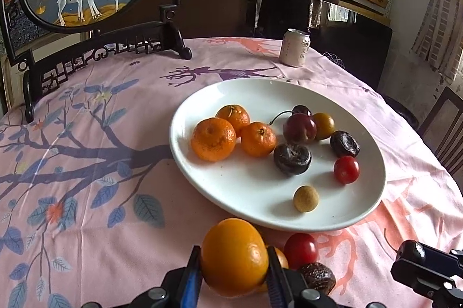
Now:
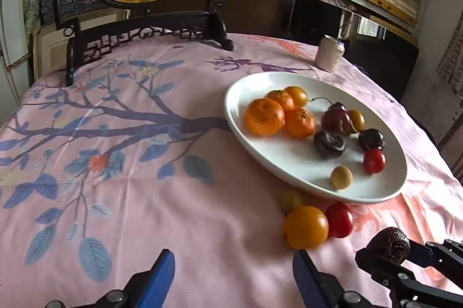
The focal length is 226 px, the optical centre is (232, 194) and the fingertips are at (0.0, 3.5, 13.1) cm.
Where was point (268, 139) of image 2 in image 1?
[222, 163]
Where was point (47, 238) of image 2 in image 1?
[21, 294]
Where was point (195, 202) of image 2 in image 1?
[146, 248]
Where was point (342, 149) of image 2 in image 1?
[307, 163]
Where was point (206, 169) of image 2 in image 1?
[156, 208]
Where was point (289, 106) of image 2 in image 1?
[244, 122]
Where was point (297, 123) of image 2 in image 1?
[254, 141]
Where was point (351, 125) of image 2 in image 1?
[317, 131]
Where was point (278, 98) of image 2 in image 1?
[229, 116]
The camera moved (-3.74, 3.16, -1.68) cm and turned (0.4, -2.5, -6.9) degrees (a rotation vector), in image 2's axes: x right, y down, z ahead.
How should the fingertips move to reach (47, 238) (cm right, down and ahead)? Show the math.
In image 1: (21, 294)
Lens distortion: too large to triangulate
Depth ≈ 14.9 cm
Right of the camera ≈ -16.5 cm
Down from the camera ≈ 4.0 cm
Offset = (right, down, depth) - fingertips = (-16.5, 4.0, 14.9) - (0.0, 3.5, 13.1) = (-16.5, 0.5, 1.8) cm
Is that point where the fingertips would close? no
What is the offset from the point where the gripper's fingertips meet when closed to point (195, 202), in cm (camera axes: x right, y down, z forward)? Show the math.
In image 1: (146, 248)
Lens distortion: too large to triangulate
Depth ≈ 19.5 cm
Right of the camera = (x - centre x) · depth / focal length = (195 - 232) · 19.5 / 226 = -3.2 cm
Down from the camera = (y - centre y) · depth / focal length = (202 - 194) · 19.5 / 226 = 0.7 cm
Offset = (right, down, depth) - fingertips = (-3.2, 0.7, 19.5) - (0.0, 3.5, 13.1) = (-3.2, -2.8, 6.4) cm
Is that point where the fingertips would close? no
